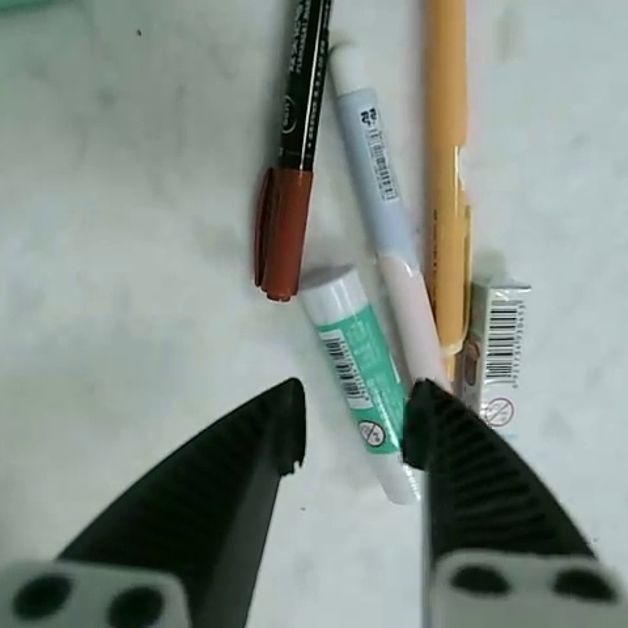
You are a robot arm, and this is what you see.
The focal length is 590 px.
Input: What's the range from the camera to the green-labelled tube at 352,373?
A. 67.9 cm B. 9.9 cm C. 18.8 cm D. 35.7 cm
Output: C
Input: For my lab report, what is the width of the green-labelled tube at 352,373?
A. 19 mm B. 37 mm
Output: A
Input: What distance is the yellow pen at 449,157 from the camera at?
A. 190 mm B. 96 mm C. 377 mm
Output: A
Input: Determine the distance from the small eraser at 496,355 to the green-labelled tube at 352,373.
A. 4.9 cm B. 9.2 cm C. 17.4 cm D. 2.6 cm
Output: A
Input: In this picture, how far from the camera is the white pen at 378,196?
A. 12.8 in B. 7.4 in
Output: B
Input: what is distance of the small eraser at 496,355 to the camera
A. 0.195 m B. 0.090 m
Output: A
